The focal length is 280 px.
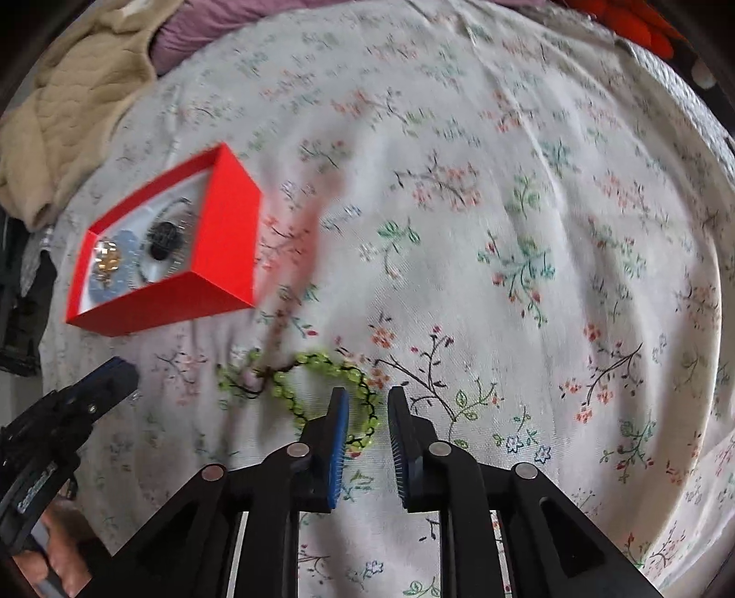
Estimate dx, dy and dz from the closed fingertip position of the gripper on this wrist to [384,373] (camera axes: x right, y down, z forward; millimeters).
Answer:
(7, -12, 7)

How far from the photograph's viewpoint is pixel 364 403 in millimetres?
135

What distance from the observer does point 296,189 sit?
178 millimetres

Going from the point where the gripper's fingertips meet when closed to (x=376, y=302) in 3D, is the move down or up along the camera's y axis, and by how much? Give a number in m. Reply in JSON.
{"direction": "up", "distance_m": 0.047}

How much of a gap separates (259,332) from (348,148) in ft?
0.451

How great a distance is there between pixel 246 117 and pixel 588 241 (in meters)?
0.307

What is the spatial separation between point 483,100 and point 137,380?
0.312 m

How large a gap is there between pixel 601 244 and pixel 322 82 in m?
0.271

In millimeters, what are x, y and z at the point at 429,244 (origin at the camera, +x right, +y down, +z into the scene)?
(33, -42, 145)

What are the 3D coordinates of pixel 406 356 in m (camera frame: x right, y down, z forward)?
(0.018, 0.016, 0.136)

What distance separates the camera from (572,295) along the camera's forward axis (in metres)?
0.127

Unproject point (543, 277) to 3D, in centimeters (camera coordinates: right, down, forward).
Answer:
(9.5, -2.5, 13.2)

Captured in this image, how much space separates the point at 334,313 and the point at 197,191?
12.3cm

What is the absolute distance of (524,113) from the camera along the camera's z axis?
155mm

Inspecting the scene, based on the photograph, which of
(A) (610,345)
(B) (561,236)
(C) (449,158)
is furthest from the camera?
(C) (449,158)

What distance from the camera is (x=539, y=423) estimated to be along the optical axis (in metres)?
0.116

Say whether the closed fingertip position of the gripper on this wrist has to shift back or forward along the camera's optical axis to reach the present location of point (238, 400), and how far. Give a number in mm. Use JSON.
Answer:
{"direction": "forward", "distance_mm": 20}

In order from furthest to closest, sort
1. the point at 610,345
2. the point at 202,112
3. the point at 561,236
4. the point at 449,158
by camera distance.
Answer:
1. the point at 202,112
2. the point at 449,158
3. the point at 561,236
4. the point at 610,345

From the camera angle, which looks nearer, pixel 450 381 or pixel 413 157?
pixel 450 381

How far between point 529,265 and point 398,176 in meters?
0.095

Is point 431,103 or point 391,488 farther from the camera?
point 431,103

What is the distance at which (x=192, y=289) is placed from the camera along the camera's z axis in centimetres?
12.5

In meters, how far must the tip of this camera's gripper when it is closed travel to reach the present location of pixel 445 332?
0.049

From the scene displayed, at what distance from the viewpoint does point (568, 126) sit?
5.76 inches

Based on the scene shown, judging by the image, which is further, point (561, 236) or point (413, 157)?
point (413, 157)

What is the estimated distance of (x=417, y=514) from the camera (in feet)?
0.381

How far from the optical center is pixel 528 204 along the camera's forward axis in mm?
142
